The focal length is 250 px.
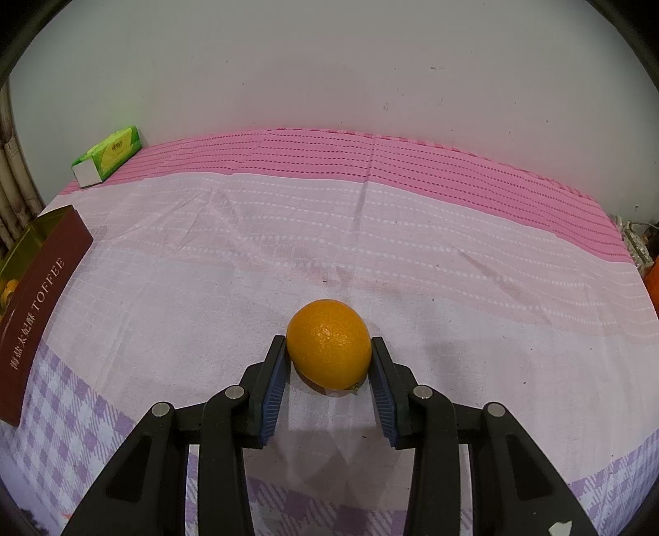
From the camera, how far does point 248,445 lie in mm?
63

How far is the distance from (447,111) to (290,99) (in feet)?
0.73

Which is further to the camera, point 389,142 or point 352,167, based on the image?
point 389,142

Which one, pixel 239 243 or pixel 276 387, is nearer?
pixel 276 387

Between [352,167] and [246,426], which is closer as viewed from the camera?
[246,426]

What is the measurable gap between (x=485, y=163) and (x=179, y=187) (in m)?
0.39

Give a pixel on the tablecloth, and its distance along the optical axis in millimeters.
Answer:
(453, 288), 149 millimeters

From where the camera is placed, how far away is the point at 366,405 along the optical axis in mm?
106

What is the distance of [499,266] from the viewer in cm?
16.2

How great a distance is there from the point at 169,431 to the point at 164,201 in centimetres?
24.3

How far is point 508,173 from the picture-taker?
270 mm

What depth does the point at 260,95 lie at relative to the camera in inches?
11.56

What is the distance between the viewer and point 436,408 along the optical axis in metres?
0.07

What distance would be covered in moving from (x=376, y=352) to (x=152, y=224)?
8.80 inches

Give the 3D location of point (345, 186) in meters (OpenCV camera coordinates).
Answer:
(0.016, -0.085, 0.223)

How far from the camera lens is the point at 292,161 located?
0.26m

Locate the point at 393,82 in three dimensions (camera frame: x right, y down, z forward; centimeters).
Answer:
(8.7, -26.1, 25.5)

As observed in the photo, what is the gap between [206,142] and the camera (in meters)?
0.32
